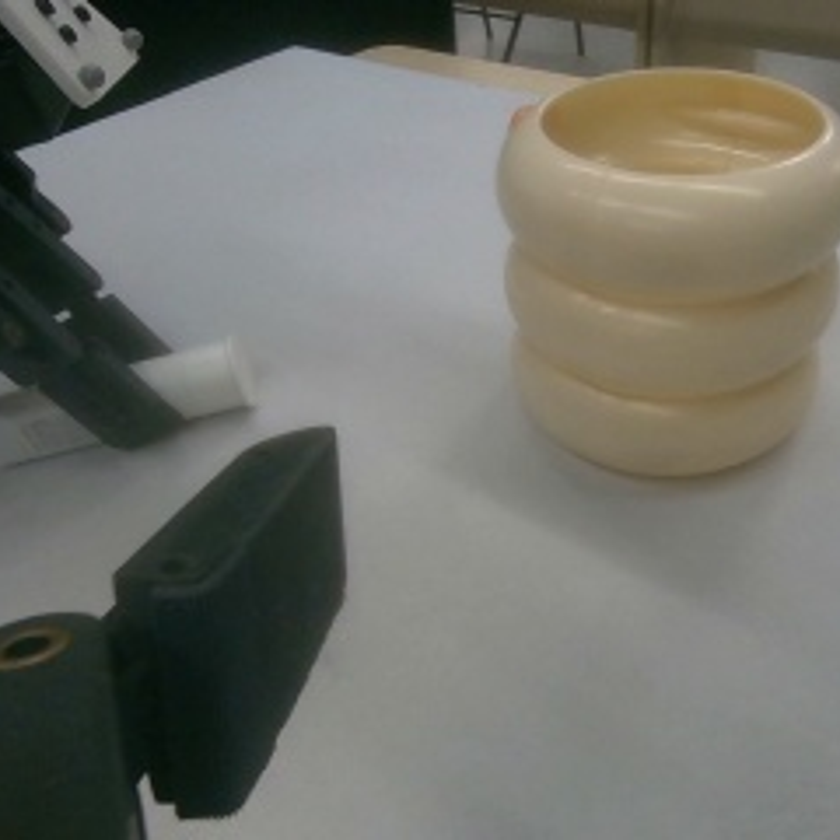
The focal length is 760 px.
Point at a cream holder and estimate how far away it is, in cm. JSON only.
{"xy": [677, 131], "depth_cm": 24.8}
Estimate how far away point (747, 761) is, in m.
0.18
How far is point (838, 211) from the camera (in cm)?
19.4
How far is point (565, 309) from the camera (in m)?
0.21
